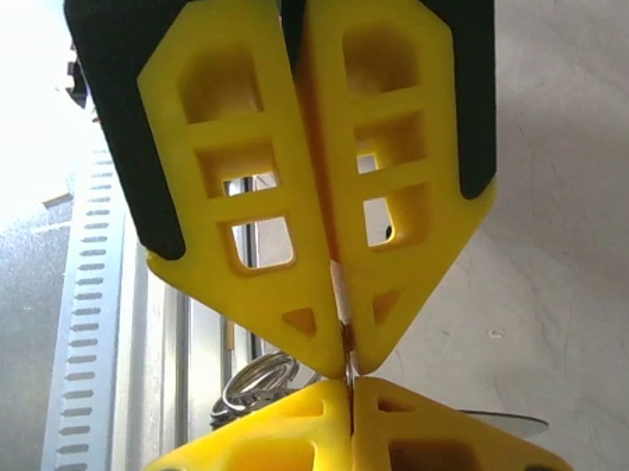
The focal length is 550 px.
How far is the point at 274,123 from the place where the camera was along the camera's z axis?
0.074 m

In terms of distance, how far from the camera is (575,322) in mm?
390

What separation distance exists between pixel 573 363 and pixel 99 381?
0.323m

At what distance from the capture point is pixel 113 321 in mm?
390

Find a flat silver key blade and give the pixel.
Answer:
(505, 422)

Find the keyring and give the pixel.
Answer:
(253, 378)

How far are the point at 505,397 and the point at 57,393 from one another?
296mm

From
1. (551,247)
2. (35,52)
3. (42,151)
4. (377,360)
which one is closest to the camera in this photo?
(377,360)

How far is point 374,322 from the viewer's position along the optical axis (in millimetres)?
89

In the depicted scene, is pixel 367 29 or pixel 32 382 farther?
pixel 32 382

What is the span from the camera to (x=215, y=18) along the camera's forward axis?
2.73 inches

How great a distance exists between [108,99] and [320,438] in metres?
0.052

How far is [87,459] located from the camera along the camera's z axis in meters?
0.354

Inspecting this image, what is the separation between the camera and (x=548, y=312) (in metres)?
0.393

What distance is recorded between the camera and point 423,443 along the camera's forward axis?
0.073 metres

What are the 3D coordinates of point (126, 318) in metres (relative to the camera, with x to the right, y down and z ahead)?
(-0.130, 0.057, 0.390)

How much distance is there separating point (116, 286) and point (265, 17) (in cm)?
36.2

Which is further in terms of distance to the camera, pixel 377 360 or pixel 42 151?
pixel 42 151

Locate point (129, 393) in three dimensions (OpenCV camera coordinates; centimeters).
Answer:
(-12.1, 10.3, 37.0)
